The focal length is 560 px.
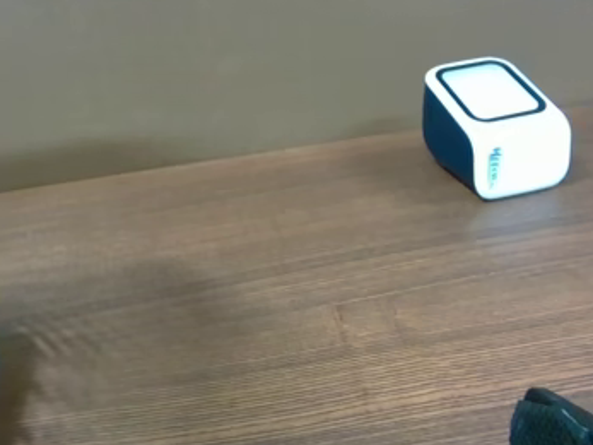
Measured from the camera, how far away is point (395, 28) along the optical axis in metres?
0.592

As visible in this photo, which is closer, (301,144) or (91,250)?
(91,250)

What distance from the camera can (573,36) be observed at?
2.088 feet

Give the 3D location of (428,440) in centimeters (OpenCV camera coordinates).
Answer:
(6.7, 11.3, 29.4)

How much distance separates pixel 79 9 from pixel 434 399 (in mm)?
467

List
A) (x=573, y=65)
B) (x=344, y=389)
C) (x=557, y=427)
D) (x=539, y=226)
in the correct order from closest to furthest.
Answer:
(x=557, y=427) < (x=344, y=389) < (x=539, y=226) < (x=573, y=65)

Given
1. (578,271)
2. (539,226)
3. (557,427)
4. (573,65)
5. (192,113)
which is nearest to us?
(557,427)

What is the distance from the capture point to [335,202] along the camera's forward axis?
518mm

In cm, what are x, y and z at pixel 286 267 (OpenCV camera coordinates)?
(-0.9, 3.6, 43.6)

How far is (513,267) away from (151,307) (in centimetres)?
26.4

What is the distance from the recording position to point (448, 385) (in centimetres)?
32.5

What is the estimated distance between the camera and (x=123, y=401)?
12.82 inches

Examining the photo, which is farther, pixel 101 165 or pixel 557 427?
pixel 101 165

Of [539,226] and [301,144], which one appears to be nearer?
[539,226]

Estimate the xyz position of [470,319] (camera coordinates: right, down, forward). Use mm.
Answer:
(111, 62, 371)

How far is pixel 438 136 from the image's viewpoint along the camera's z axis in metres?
0.536

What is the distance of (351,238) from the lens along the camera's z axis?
0.464 metres

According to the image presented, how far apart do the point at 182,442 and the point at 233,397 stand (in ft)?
0.132

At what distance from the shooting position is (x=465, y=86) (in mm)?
519

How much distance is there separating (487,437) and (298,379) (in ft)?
0.347

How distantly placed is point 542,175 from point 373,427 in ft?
0.980

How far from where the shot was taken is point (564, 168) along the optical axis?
19.81 inches

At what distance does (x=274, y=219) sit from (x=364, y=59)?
22.0 centimetres
